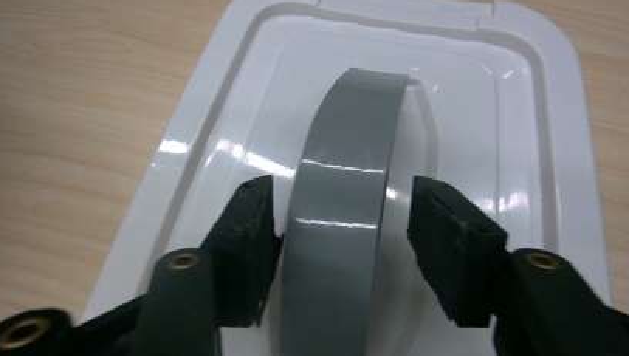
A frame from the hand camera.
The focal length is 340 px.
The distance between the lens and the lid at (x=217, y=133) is 15.5 cm.
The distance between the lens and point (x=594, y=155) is 14.5 cm.
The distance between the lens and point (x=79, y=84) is 16.9 cm.
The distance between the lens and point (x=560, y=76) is 16.2 cm.
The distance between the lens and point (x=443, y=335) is 11.9 cm.
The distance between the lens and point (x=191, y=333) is 4.8 cm.
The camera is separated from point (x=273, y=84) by 16.5 cm.
